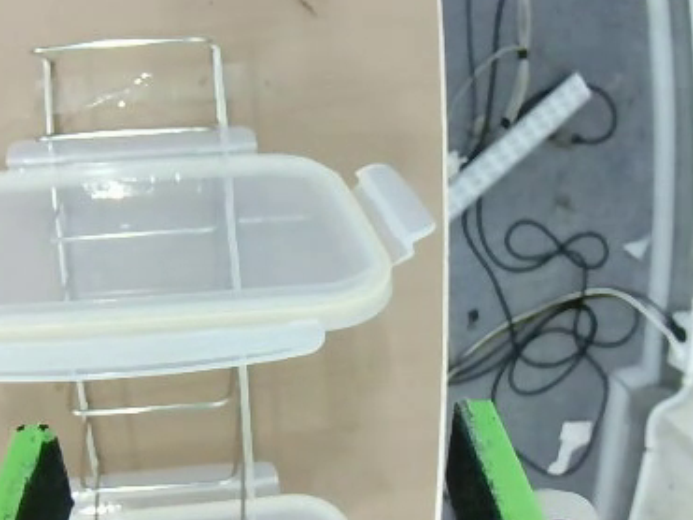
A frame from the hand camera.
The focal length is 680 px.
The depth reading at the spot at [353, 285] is 0.24 m.
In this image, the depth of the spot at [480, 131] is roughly 1.35 m.
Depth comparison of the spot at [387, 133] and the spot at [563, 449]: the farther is the spot at [563, 449].
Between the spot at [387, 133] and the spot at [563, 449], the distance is 1.40 m.
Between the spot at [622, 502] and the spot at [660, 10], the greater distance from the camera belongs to the spot at [622, 502].
